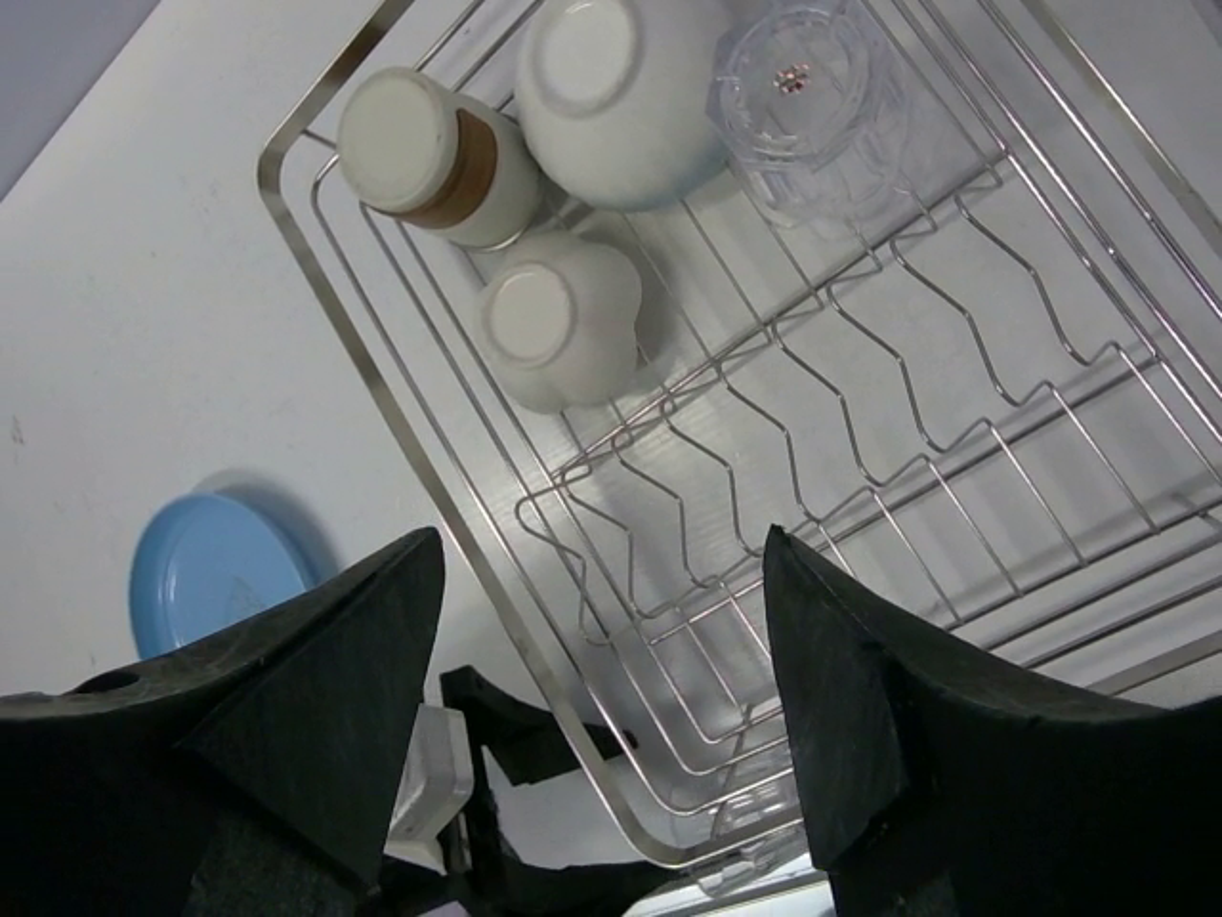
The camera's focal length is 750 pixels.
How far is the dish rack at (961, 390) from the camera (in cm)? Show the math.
True span: about 35.7 cm
Edges: (446, 521), (1148, 136)
Span in the image = sqrt((1148 - 446)^2 + (521 - 136)^2) = 801 px
Depth = focal length * true span / span in the image = 750 * 35.7 / 801 = 33.4 cm
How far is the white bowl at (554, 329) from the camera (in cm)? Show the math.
True span: about 9.5 cm
Edges: (550, 412), (561, 231)
Span in the image = sqrt((561 - 550)^2 + (412 - 231)^2) = 181 px
Depth = focal length * true span / span in the image = 750 * 9.5 / 181 = 39.4 cm
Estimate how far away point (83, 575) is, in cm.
65.6
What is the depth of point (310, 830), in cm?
8.9
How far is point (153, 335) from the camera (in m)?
0.591
